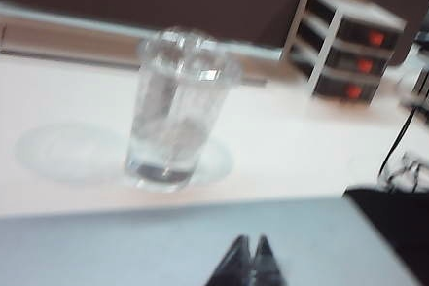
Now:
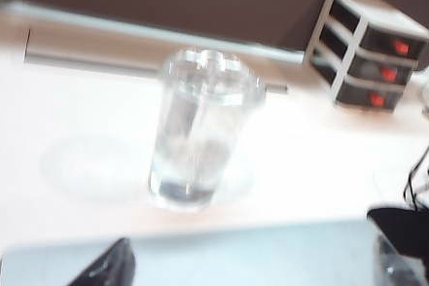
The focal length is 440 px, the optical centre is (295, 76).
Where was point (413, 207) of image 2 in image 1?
[387, 189]
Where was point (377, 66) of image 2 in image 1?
[353, 58]
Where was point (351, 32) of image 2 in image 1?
[327, 24]
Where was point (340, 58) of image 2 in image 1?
[317, 51]
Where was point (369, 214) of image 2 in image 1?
[345, 193]
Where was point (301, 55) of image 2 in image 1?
[278, 52]
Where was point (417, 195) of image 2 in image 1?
[393, 178]
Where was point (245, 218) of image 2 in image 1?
[223, 198]
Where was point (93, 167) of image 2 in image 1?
[70, 151]
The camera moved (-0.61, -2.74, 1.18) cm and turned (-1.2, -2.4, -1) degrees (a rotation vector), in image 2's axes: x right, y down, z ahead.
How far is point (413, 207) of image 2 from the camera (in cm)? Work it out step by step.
In image 1: (387, 189)
Lens distortion: small
Without the rotation = (387, 189) rotated by (1.2, 2.4, 1) degrees = (404, 182)
Disparity in y = 182 - 207 = -25 px
Pixels from centre = 182 - 76 = 106 px
Depth = (focal length * move down - pixels from centre * move ahead) / disparity = (440 * (-2.74) - 106 * 1.18) / (-25) = (-1205.6 - 125.08) / (-25) = -1330.68 / (-25) = 53.2 cm
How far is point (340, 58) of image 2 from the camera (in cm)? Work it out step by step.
In image 1: (317, 51)
Lens distortion: small
Without the rotation = (317, 51) rotated by (1.2, 2.4, 1) degrees = (336, 42)
Disparity in y = 42 - 58 = -16 px
Pixels from centre = 42 - 76 = -34 px
Depth = (focal length * move down - pixels from centre * move ahead) / disparity = (440 * (-2.74) - (-34) * 1.18) / (-16) = (-1205.6 - (-40.12)) / (-16) = -1165.48 / (-16) = 72.8 cm
